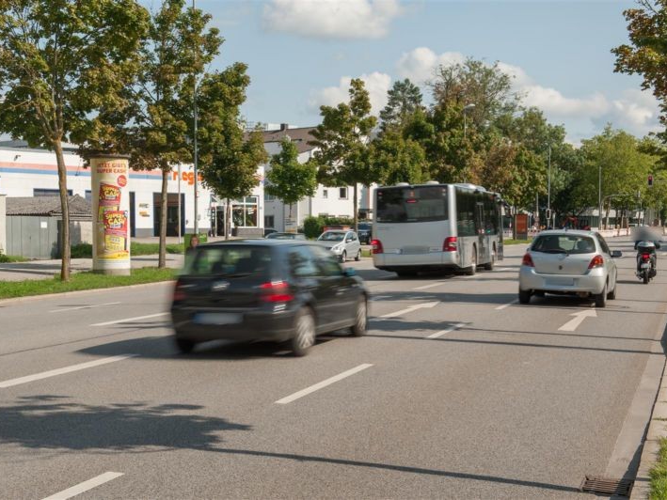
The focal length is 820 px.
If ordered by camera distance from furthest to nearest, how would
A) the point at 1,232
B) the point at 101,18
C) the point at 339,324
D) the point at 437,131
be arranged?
the point at 437,131, the point at 1,232, the point at 101,18, the point at 339,324

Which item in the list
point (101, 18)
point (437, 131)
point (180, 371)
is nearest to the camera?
point (180, 371)

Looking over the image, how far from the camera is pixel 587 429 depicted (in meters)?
6.92

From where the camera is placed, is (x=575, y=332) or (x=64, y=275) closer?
(x=575, y=332)

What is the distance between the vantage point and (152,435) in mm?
6523

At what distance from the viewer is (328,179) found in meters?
49.7

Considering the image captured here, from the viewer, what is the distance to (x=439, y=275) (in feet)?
92.3

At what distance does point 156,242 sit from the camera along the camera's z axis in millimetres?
56280

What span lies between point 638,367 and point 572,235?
25.6ft

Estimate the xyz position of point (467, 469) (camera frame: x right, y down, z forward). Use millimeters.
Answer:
(932, 1533, 5700)

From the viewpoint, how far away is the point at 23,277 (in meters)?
26.5

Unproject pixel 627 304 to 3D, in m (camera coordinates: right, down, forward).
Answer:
(6.47, 1.21, 17.92)

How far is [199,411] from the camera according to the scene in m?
7.40

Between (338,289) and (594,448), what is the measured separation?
5.90 m

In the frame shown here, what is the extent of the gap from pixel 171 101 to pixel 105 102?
24.3 ft

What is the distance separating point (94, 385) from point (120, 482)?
3.54 meters

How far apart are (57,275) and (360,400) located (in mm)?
19732

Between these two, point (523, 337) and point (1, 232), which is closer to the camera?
point (523, 337)

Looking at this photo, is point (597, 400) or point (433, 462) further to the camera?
point (597, 400)

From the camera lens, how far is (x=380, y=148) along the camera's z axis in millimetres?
52198

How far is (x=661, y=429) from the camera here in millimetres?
6668

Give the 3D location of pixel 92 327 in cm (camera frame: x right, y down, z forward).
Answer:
(-414, 134, 1410)

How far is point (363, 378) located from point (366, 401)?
4.14 feet
